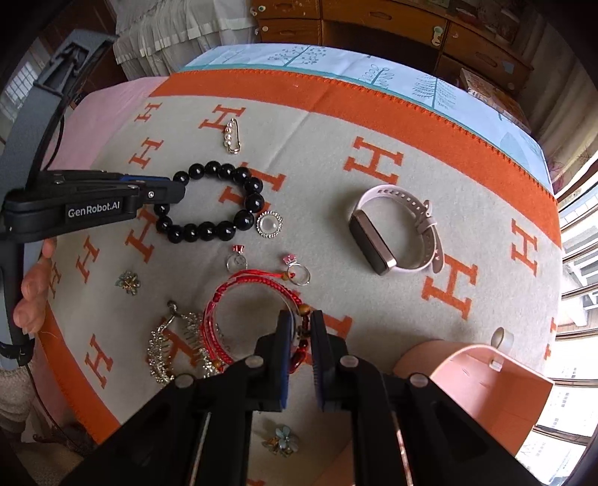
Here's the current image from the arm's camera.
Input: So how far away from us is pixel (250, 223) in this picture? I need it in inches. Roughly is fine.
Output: 7 in
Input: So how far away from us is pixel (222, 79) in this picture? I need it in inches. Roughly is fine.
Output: 10 in
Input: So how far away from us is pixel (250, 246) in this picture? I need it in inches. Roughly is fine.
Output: 7 in
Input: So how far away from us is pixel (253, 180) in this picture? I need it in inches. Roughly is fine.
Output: 7 in
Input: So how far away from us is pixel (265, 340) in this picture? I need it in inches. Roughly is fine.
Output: 4 in
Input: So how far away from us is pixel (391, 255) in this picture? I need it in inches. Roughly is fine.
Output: 5 in
